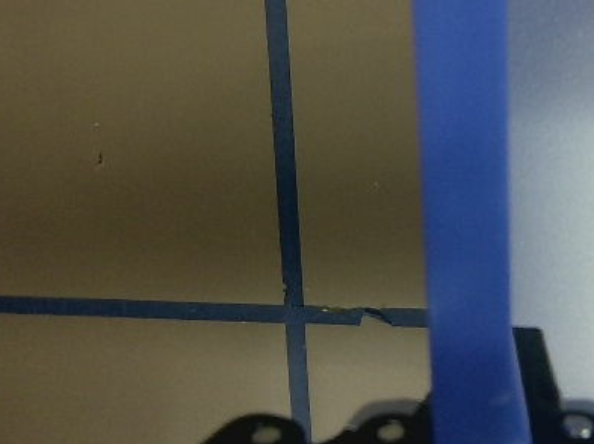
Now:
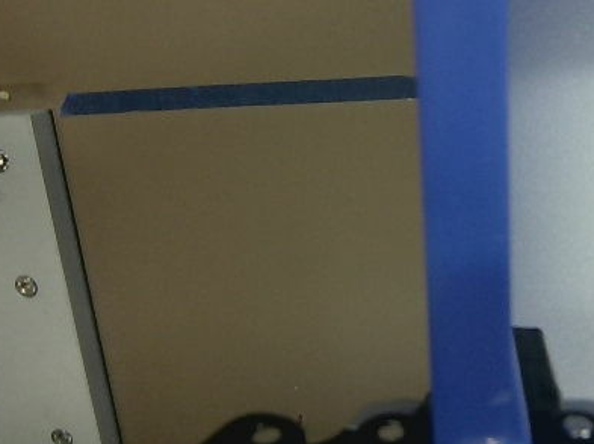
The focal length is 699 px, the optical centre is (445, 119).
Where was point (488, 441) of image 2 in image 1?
moved
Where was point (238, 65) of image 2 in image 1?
out of view
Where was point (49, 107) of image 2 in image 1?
out of view
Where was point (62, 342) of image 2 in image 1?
out of view
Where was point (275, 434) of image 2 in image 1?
on the gripper
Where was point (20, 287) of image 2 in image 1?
out of view
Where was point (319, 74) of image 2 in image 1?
out of view
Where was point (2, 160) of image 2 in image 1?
out of view
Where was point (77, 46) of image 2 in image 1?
out of view
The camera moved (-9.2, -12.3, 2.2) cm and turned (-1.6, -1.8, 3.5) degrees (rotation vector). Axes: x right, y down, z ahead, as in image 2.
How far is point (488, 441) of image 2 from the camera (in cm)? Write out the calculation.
Same point in image 1: it moved, so can't triangulate
Depth ~ 9.9 cm
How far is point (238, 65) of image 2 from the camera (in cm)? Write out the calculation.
Same point in image 1: out of view, so can't triangulate
Depth ~ 29.9 cm
